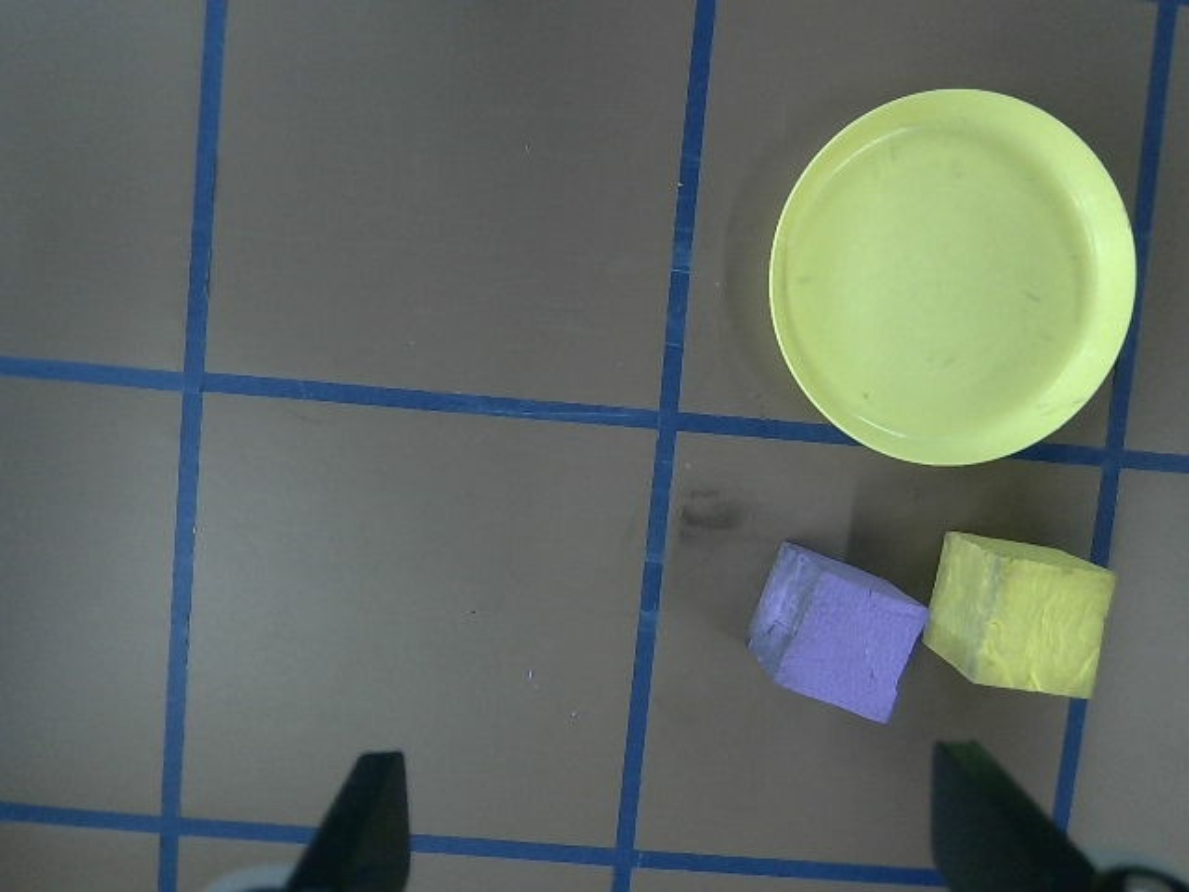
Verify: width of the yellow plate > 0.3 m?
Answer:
No.
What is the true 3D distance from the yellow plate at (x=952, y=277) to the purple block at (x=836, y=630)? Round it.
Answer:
0.19 m.
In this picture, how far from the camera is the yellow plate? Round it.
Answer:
0.44 m.
